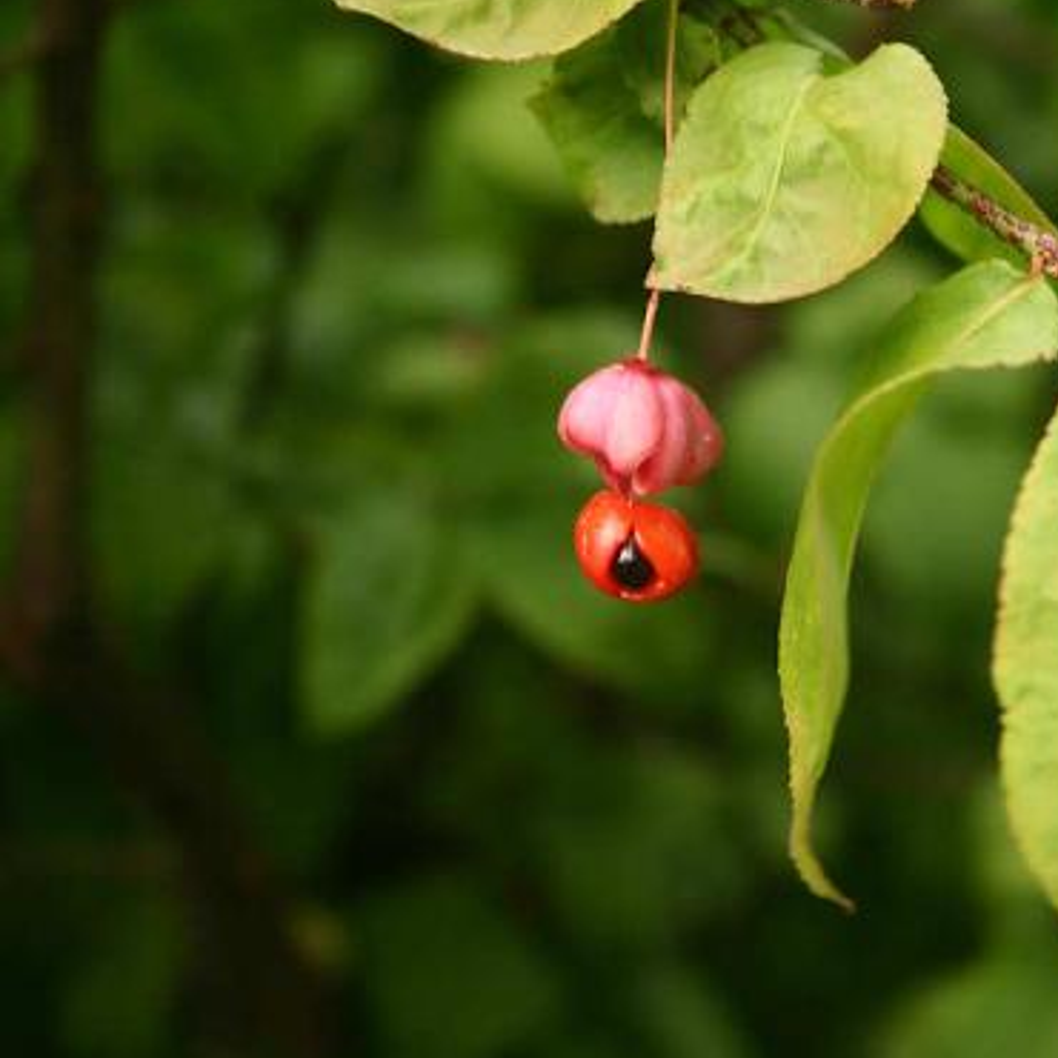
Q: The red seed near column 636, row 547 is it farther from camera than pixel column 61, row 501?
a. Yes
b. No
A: b.
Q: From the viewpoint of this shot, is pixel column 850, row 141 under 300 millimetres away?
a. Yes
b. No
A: a.
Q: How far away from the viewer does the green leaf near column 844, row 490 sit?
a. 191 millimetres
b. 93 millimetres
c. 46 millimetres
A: a.
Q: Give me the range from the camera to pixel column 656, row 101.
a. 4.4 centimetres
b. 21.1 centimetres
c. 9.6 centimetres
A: b.
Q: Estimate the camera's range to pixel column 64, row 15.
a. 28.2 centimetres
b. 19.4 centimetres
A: a.
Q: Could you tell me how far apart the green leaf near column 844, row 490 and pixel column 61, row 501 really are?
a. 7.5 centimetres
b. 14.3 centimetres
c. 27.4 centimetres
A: b.
